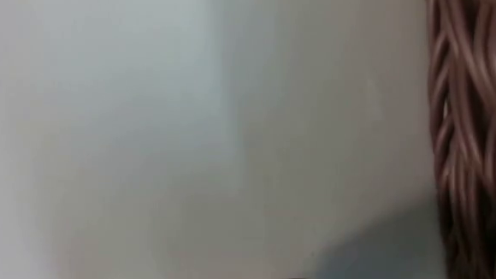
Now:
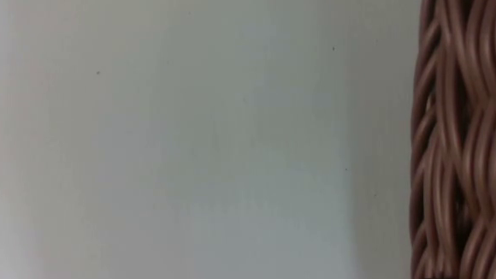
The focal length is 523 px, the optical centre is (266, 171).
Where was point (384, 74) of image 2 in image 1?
out of view
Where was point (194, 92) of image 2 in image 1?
out of view
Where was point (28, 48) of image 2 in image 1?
out of view
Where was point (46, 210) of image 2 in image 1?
out of view
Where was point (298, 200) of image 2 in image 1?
out of view
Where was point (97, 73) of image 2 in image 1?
out of view
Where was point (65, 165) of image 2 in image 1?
out of view
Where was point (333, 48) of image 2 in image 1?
out of view
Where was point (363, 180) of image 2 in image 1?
out of view
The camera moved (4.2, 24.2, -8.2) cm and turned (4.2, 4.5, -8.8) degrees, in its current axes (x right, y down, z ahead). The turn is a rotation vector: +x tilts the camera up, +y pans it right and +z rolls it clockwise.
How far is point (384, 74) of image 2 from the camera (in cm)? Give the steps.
In image 1: out of view, so can't triangulate
Estimated depth: about 26.9 cm
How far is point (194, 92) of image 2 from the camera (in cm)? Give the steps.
In image 1: out of view, so can't triangulate
Estimated depth: about 23.0 cm
